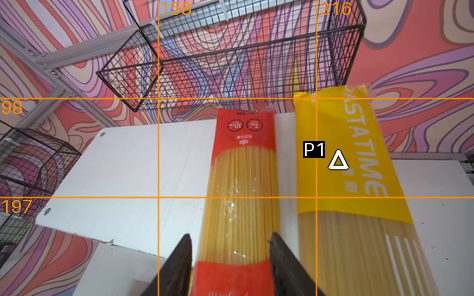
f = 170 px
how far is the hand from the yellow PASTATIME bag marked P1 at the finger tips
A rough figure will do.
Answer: The yellow PASTATIME bag marked P1 is 13 cm away.
